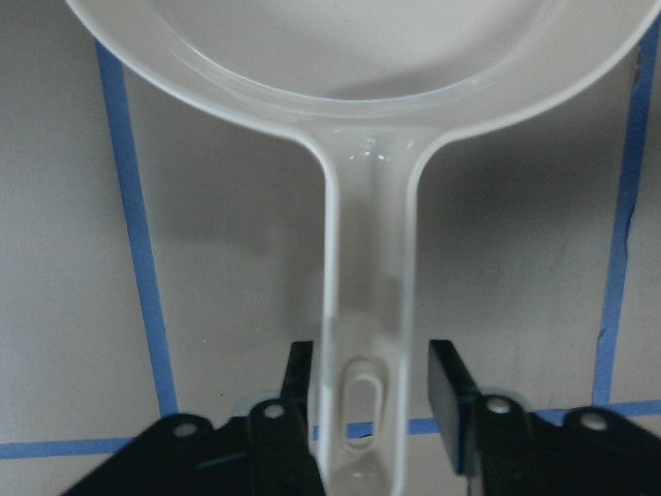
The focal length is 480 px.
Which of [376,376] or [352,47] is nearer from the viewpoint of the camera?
[376,376]

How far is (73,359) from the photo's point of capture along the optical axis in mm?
248

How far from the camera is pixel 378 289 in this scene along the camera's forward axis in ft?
0.575

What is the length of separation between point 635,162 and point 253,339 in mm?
208

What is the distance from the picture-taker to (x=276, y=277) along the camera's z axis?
241 millimetres

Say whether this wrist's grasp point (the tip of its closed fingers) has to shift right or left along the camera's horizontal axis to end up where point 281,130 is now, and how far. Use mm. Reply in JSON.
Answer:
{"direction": "left", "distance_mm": 31}

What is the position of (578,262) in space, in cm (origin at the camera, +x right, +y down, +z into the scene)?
(12.3, 0.8, 24.7)

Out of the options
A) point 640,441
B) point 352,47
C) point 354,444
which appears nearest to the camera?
point 640,441

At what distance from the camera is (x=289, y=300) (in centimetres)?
24.5

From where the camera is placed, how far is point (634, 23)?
0.534 ft

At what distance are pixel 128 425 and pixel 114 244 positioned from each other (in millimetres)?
102

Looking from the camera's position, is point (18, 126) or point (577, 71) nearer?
point (577, 71)

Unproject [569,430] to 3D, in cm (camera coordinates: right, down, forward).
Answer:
(4.9, 3.9, 10.3)

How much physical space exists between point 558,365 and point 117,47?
0.839 feet

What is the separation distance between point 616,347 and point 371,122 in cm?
19.2

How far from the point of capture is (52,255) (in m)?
0.232

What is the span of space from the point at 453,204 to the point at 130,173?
0.502 ft

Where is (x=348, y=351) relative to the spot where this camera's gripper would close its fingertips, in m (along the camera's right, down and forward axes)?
(-0.008, 0.000, 0.016)

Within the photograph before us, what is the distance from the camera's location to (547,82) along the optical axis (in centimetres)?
18.6

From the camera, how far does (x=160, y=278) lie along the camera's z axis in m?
0.238

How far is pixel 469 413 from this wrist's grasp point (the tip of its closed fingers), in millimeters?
41

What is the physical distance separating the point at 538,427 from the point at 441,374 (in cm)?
4.0

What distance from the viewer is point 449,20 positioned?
206mm

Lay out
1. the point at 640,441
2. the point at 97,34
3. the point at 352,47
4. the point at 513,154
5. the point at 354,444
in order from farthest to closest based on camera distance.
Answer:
the point at 513,154
the point at 352,47
the point at 354,444
the point at 97,34
the point at 640,441

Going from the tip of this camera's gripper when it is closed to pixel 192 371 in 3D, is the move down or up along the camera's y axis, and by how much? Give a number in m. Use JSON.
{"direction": "down", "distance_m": 0.027}

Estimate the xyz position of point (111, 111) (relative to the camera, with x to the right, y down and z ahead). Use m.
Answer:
(-0.101, -0.060, 0.215)
